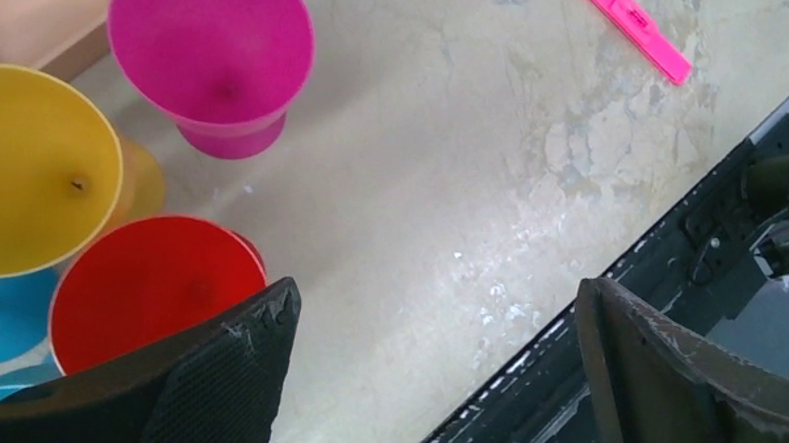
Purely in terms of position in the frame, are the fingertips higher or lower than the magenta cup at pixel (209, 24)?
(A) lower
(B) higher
A

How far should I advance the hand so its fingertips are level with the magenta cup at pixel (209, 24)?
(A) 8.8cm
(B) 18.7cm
B

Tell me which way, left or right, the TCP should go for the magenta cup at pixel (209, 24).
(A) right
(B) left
B

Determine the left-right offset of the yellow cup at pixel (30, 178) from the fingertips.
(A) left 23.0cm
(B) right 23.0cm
A

